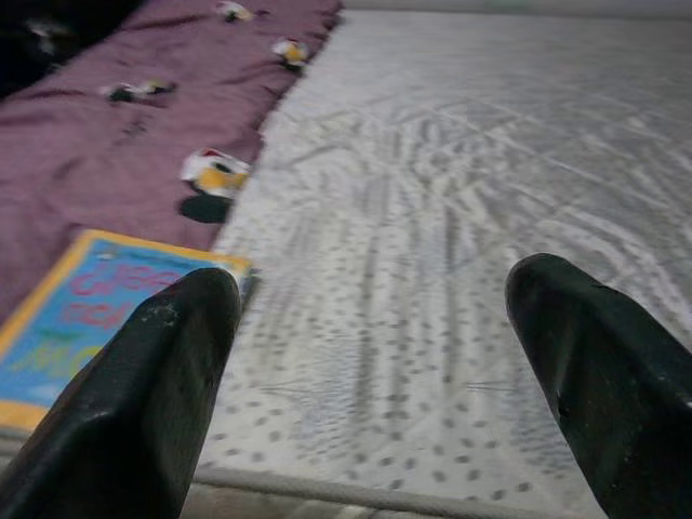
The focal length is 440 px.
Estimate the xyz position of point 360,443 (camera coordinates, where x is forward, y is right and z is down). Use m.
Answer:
(0.311, 0.008, 0.129)

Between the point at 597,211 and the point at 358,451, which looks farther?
the point at 597,211

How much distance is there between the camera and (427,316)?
39.8cm

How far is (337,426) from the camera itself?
0.32 meters

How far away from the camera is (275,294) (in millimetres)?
422

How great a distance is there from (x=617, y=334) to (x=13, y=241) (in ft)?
1.53

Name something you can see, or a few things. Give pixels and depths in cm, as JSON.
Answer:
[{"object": "book", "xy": [98, 314], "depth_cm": 36.9}]

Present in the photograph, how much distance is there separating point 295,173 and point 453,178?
0.21m

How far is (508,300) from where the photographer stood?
106mm

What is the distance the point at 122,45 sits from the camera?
91.5cm

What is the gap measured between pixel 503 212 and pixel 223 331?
0.48m

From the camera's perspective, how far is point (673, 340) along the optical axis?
6.4 cm

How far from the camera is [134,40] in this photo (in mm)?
942

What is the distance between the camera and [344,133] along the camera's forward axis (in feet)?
2.21

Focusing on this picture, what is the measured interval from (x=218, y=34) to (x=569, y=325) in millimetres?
1056

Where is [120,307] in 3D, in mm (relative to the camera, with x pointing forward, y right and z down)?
(376, -196, 40)

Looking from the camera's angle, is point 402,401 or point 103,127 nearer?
point 402,401

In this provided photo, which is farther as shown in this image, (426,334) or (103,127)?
(103,127)
